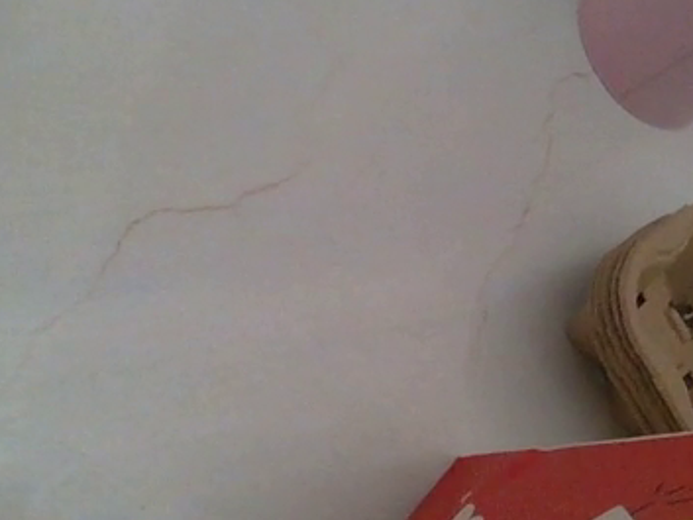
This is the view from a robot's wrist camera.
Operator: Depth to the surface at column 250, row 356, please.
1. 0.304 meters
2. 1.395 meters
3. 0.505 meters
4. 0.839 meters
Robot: 1
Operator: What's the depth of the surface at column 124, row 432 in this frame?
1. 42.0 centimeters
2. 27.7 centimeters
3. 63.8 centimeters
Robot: 2
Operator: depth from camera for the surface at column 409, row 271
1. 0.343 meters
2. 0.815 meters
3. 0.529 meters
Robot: 1
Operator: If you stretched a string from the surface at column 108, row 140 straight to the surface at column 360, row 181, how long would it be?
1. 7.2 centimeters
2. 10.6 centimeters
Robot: 2
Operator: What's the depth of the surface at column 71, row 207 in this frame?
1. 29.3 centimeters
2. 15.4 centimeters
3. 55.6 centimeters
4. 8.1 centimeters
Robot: 1
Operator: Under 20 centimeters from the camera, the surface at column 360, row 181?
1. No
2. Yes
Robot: 1
